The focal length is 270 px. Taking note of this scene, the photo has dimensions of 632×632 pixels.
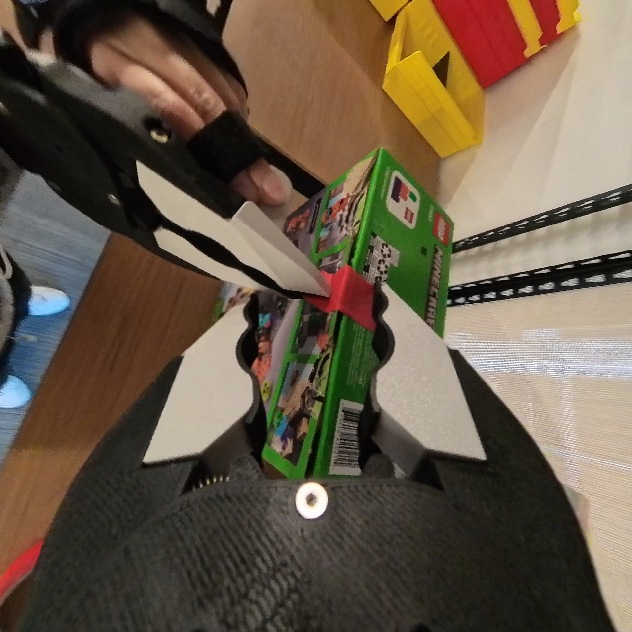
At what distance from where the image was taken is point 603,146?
0.476m

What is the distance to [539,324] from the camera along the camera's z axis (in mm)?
463

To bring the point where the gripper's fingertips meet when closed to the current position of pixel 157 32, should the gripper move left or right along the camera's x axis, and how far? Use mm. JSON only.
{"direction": "left", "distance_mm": 65}

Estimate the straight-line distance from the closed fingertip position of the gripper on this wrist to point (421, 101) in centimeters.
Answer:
73.1

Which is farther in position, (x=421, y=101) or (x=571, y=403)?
(x=421, y=101)

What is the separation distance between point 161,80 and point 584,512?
1.854ft

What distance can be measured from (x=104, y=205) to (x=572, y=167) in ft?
2.415

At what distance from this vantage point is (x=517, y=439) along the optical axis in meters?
0.065

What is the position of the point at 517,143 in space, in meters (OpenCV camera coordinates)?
(0.465, -0.397, 0.610)

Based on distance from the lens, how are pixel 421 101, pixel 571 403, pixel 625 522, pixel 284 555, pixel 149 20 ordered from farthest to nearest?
pixel 421 101 > pixel 571 403 > pixel 625 522 > pixel 149 20 > pixel 284 555

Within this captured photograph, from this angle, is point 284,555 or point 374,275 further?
point 374,275

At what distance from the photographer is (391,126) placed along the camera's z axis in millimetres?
634

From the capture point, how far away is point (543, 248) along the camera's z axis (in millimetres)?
497

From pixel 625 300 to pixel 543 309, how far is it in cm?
9.5

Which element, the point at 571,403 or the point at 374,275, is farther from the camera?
the point at 571,403

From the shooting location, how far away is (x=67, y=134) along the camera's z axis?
100mm

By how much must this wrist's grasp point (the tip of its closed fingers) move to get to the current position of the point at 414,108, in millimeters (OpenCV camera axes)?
(243, -494, 494)

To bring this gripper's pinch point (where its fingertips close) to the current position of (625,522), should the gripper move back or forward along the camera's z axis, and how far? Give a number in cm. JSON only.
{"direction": "forward", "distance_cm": 17.5}

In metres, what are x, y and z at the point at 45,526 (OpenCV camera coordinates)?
(-0.246, 0.192, 0.241)

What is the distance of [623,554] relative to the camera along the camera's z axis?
1.058ft

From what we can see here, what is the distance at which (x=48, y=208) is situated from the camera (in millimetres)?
1139

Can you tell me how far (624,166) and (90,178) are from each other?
0.720m

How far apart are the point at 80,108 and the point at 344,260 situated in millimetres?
119

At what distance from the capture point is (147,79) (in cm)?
10.9

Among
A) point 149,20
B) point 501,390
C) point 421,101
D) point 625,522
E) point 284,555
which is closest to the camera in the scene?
point 284,555

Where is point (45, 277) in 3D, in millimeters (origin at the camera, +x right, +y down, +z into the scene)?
(-1133, -160, 1109)

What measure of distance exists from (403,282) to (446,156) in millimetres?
793
